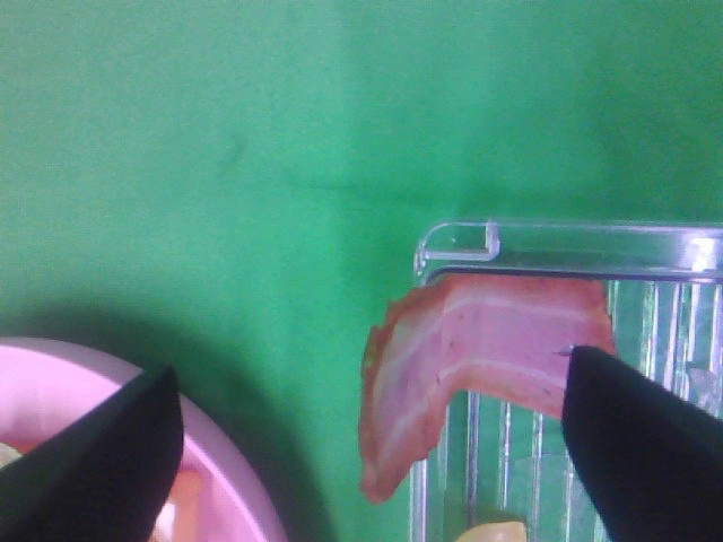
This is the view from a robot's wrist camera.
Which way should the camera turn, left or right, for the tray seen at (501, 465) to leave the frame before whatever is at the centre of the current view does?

left

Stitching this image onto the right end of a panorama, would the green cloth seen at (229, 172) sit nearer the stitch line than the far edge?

yes

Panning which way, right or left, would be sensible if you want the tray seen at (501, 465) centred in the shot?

right

